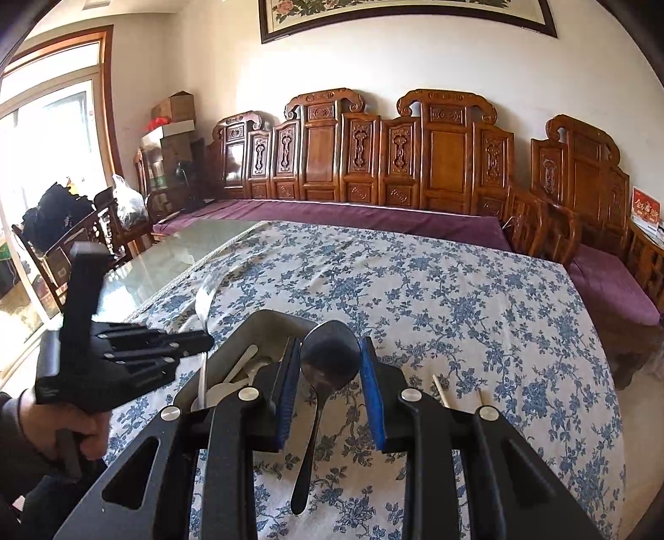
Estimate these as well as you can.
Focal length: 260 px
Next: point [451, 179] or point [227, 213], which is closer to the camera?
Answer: point [451, 179]
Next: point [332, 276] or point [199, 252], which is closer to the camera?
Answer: point [332, 276]
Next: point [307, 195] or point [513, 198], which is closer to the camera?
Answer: point [513, 198]
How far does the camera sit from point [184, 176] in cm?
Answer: approx. 162.7cm
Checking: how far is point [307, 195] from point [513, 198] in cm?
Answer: approx. 113.8cm
